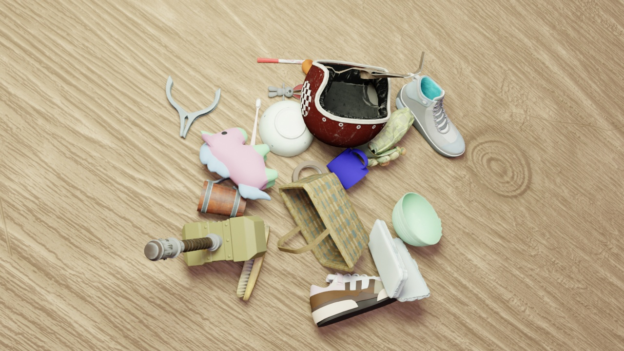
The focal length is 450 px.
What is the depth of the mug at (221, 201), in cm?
113.6
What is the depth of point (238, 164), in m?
1.057
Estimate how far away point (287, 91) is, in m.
1.203
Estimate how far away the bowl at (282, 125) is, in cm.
118.6
